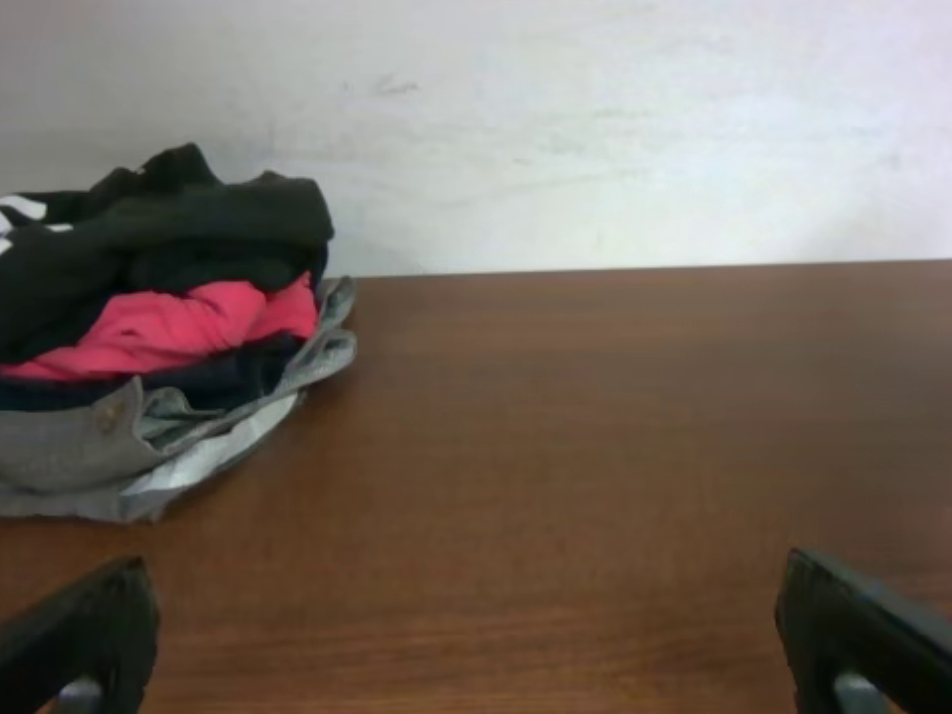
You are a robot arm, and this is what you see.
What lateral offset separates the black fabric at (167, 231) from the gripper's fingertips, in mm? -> Maybe 176 mm to the left.
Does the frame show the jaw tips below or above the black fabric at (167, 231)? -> The jaw tips appear below the black fabric at (167, 231) in the frame.
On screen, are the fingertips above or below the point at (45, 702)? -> In the picture, the fingertips are above the point at (45, 702).
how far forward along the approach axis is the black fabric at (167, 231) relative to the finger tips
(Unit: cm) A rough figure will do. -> That'd be 29 cm.
